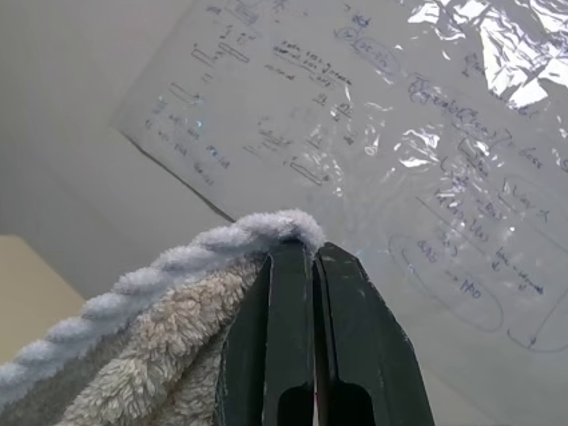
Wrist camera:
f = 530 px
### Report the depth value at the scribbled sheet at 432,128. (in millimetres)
1130 millimetres

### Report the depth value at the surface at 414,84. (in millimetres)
1139 millimetres

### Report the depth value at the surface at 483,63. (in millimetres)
1117 millimetres

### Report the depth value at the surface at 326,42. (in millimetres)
1170 millimetres

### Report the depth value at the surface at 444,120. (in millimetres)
1127 millimetres

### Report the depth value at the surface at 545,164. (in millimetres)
1091 millimetres

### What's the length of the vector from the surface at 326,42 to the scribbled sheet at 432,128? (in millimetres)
297 millimetres

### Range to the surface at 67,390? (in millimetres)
114 millimetres

